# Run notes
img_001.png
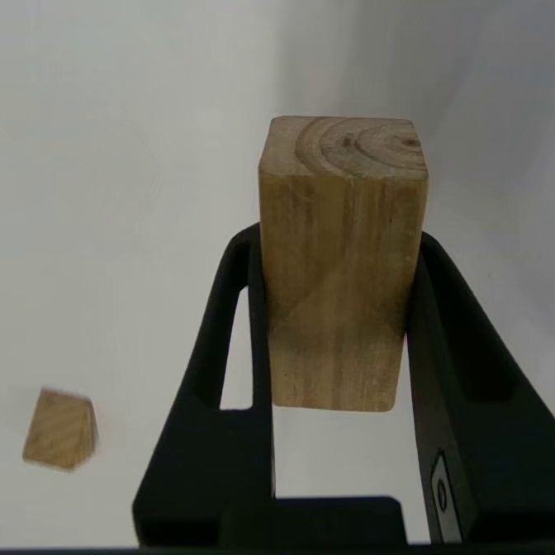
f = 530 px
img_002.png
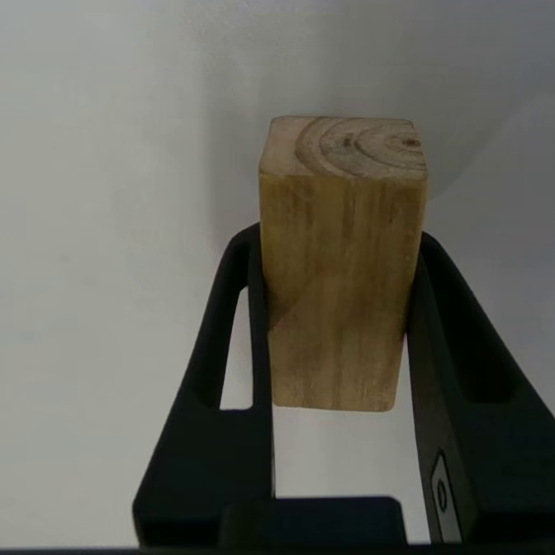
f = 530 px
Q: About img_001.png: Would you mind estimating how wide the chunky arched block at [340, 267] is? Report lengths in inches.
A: 1.1 inches
